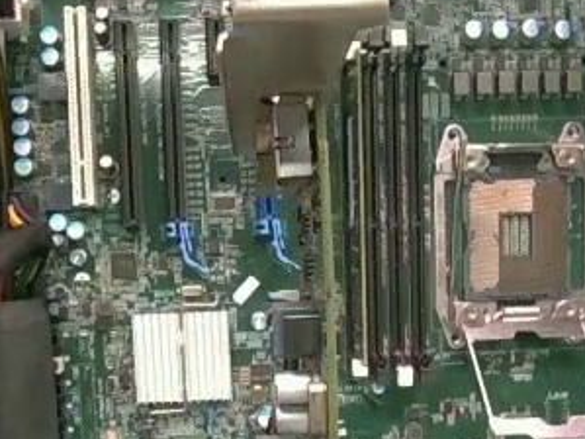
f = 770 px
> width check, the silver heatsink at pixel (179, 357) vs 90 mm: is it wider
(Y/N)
N
